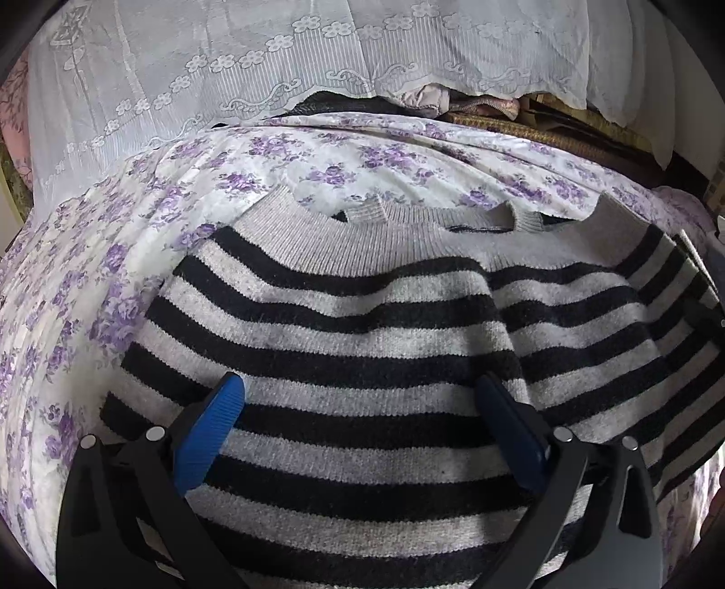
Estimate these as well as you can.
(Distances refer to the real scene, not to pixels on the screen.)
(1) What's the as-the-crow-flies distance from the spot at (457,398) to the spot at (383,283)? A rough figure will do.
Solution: 7 cm
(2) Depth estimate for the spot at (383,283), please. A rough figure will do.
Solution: 15 cm
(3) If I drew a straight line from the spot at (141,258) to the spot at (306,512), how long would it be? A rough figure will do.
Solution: 21 cm
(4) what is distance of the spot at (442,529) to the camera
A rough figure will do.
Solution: 7 cm
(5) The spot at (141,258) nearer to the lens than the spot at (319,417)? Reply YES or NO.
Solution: NO
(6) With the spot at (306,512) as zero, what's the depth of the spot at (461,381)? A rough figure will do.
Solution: 3 cm
